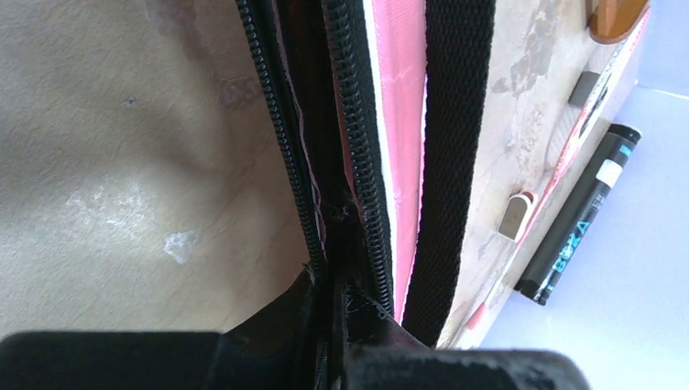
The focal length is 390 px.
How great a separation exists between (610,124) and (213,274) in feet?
2.79

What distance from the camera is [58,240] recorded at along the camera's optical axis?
134mm

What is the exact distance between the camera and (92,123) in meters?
0.13

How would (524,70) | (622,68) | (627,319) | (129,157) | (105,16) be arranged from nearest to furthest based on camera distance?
(105,16) → (129,157) → (524,70) → (622,68) → (627,319)

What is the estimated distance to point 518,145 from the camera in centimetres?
42.3

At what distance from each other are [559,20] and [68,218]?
0.40 m

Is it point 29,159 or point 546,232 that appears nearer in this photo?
point 29,159

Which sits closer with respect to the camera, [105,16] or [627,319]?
[105,16]

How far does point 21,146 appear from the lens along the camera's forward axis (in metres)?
0.12

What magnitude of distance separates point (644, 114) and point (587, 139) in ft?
0.79

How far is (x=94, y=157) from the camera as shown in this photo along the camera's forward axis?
0.429 feet

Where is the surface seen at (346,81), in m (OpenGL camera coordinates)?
(0.001, 0.025, -0.088)

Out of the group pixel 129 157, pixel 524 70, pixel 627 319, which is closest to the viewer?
pixel 129 157

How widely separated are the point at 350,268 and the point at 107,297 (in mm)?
103

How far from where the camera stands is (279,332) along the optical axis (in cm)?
8.1

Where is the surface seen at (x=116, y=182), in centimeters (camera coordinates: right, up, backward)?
(-8.0, 0.4, -13.9)

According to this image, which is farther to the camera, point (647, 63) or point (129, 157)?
point (647, 63)

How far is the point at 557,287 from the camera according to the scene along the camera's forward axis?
0.79 m

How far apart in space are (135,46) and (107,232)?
6.7cm

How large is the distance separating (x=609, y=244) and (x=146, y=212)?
869 mm

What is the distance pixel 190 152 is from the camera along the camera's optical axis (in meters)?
0.15

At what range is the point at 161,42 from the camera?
0.13m

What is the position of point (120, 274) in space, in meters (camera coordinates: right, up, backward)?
(-0.088, -0.031, -0.155)
